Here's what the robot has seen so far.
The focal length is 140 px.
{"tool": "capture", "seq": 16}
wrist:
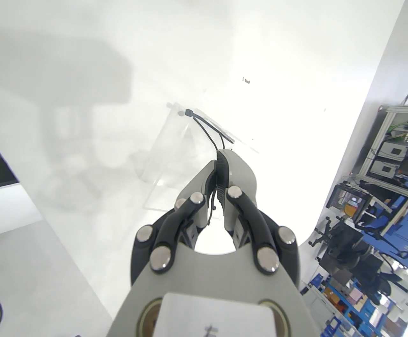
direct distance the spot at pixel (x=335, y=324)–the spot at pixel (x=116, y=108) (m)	5.812
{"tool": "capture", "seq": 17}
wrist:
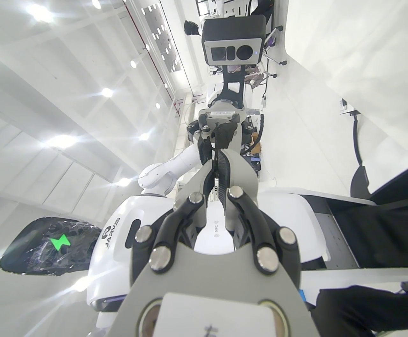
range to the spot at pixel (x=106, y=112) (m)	4.315
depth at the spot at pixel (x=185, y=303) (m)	0.049
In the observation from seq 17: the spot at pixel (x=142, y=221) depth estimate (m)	0.397
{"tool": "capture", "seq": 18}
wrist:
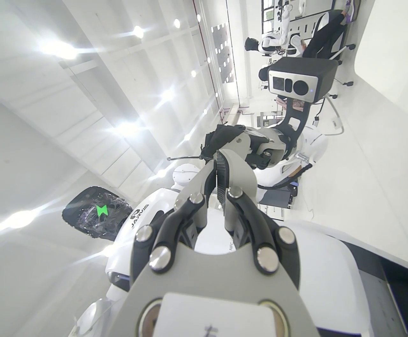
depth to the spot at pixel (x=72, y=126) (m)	2.161
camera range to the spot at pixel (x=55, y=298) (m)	2.217
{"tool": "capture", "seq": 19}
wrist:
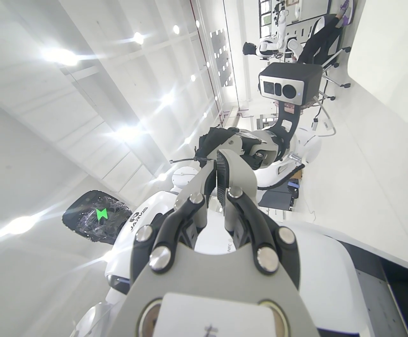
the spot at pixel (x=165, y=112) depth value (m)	3.706
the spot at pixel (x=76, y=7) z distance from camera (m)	2.035
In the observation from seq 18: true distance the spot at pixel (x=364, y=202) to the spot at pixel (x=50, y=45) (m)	4.173
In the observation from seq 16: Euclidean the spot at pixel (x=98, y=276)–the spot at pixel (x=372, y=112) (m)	3.242
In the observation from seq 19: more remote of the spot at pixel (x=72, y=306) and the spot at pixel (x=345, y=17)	spot at pixel (x=72, y=306)
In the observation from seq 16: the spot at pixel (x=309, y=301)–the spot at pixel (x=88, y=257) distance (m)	5.608
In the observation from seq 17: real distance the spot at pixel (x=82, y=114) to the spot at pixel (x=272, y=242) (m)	5.233
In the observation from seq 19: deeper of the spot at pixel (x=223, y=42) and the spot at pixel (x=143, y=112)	spot at pixel (x=223, y=42)
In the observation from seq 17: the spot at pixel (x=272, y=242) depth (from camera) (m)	0.062
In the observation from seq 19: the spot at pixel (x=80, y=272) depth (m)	2.416
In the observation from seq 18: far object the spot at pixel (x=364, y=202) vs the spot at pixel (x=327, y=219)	spot at pixel (x=327, y=219)
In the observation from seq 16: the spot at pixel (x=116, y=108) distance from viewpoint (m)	0.118
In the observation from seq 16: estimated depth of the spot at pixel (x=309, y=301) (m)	3.641
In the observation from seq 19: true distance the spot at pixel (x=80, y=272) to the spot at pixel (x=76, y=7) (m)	4.147
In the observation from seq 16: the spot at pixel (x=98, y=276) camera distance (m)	0.164
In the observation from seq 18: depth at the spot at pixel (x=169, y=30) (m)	3.530
